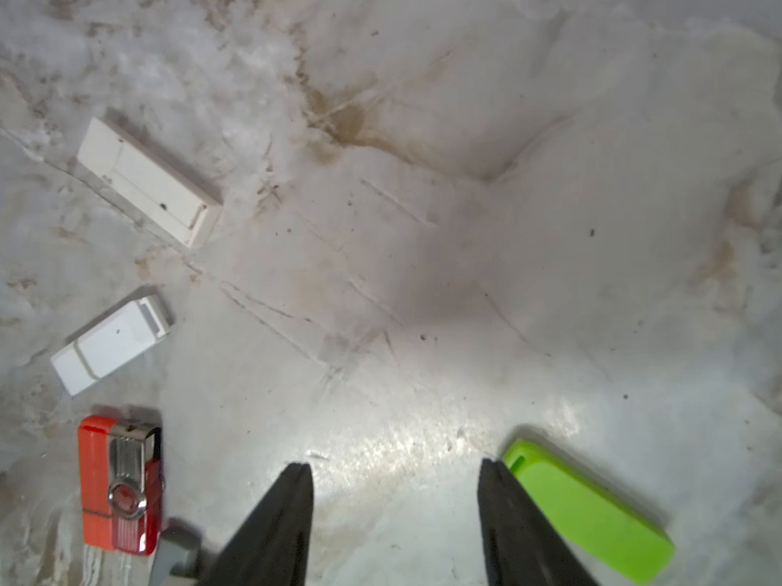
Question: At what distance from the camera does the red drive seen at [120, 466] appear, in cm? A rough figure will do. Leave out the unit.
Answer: 15

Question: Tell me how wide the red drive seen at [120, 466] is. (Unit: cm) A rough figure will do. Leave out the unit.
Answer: 4

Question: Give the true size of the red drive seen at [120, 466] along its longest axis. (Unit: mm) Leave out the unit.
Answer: 56

